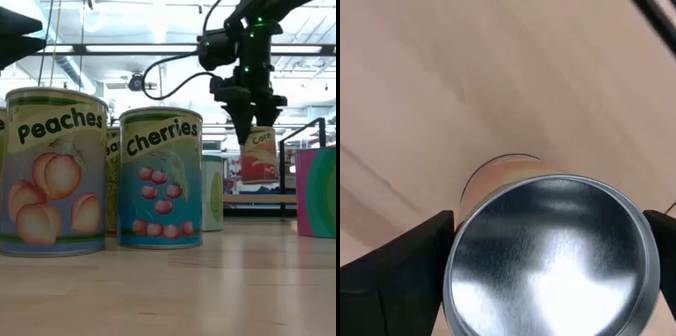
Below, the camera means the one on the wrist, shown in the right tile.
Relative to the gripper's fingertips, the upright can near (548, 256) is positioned 0.3 cm left, 0.1 cm down and 2.0 cm back.
